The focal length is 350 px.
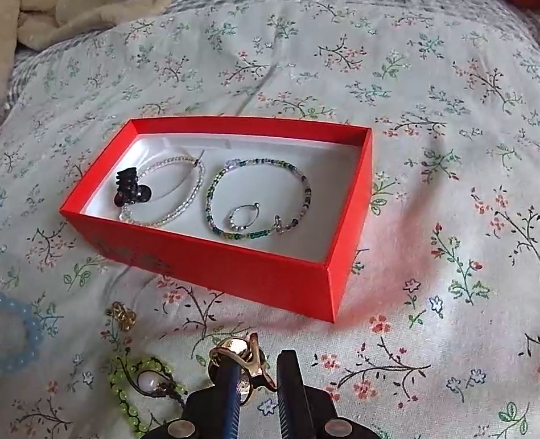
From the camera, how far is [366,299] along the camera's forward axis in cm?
18.3

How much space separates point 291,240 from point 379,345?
7.0 cm

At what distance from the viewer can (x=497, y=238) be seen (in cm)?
19.1

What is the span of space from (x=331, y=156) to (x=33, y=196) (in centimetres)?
30.9

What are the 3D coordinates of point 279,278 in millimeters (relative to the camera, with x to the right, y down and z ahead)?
(4, 26, 156)

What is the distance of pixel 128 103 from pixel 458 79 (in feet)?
1.25

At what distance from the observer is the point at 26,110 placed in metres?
0.53

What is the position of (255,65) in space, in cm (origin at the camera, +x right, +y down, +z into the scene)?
(-1.6, -18.1, 38.1)

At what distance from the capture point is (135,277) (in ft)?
0.73

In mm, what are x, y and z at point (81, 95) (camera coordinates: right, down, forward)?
(-287, -204, 467)

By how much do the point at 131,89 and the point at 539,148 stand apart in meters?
0.47

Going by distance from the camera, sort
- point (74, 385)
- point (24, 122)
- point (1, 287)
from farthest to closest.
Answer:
1. point (24, 122)
2. point (1, 287)
3. point (74, 385)

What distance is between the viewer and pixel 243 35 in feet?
1.30

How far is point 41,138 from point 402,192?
0.42 meters

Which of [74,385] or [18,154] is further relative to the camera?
[18,154]

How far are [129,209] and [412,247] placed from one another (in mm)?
177

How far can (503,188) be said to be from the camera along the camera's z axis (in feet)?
0.69

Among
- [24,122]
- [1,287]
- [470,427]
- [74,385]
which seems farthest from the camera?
[24,122]

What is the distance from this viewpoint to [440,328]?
0.17 metres

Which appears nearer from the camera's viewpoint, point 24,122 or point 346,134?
point 346,134

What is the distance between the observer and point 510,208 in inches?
7.92

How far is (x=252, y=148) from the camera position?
0.22 m
